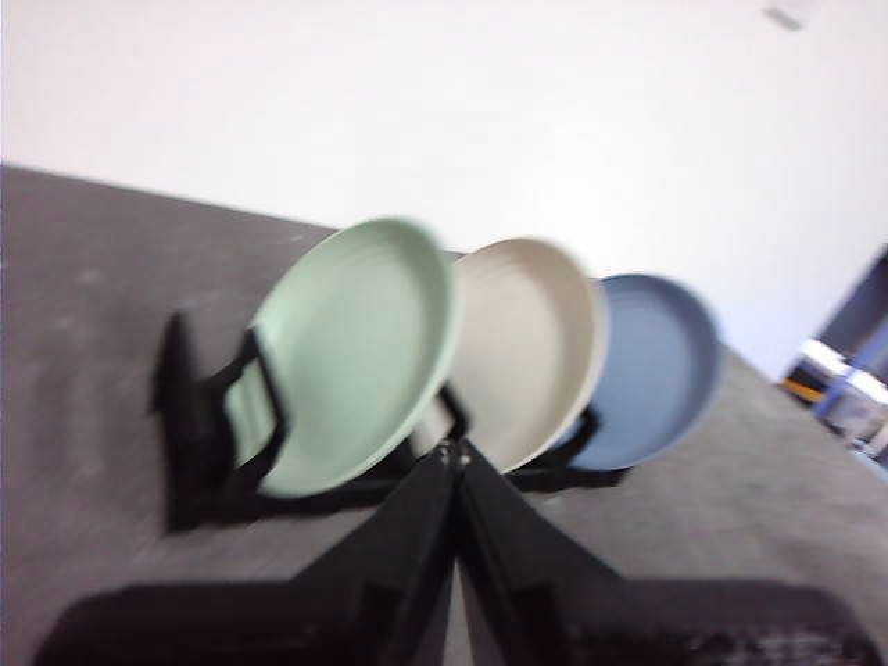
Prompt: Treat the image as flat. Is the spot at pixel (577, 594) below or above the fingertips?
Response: Below

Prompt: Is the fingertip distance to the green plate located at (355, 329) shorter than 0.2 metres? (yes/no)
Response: No

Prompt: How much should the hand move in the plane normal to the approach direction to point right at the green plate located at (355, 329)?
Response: Left 0.071 metres; down 0.085 metres

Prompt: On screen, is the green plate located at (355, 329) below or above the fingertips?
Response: Above

